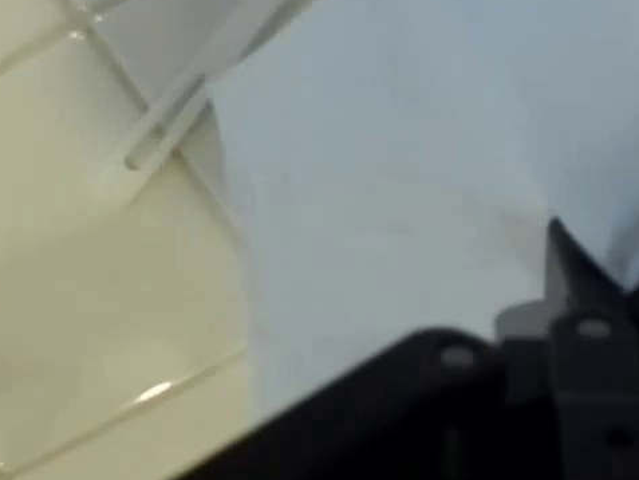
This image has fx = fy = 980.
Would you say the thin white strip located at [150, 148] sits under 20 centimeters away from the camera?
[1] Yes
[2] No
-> 2
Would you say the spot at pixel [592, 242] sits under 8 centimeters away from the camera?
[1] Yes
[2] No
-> 2
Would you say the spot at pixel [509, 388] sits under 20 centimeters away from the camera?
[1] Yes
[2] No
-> 1
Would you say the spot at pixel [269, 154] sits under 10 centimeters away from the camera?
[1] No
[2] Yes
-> 1
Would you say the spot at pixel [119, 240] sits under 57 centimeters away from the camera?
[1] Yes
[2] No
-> 1
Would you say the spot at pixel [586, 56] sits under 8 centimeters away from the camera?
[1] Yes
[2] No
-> 2
